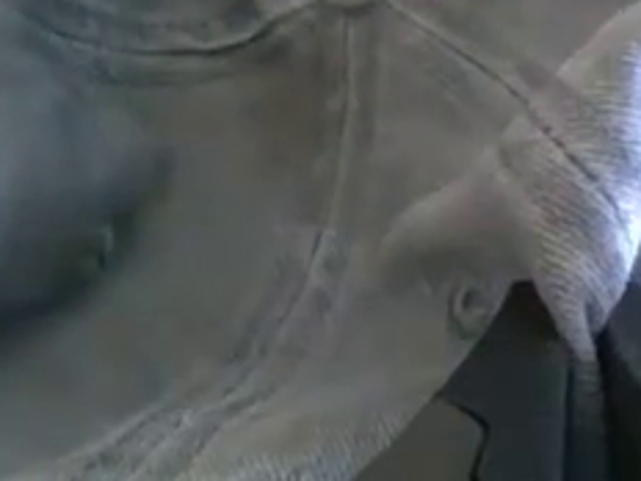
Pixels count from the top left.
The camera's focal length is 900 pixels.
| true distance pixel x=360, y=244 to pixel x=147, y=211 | 0.039 m |
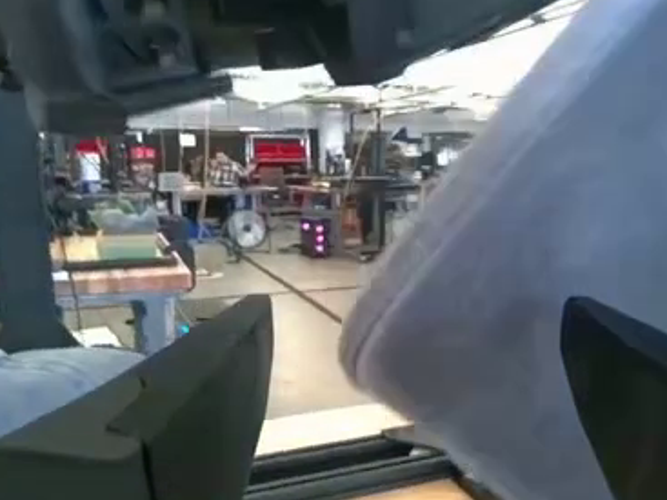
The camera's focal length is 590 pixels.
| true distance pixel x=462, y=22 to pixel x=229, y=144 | 4.859 m |
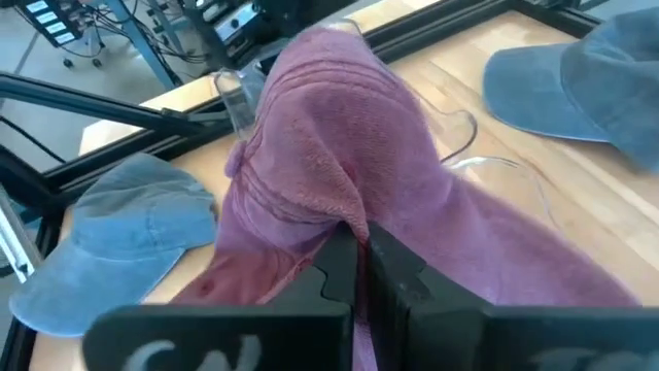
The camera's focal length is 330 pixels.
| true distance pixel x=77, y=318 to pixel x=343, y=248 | 0.349 m |
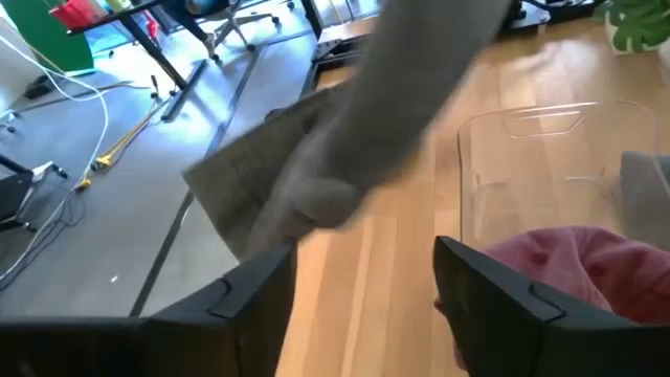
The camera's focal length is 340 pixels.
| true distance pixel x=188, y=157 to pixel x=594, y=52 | 2.237 m |
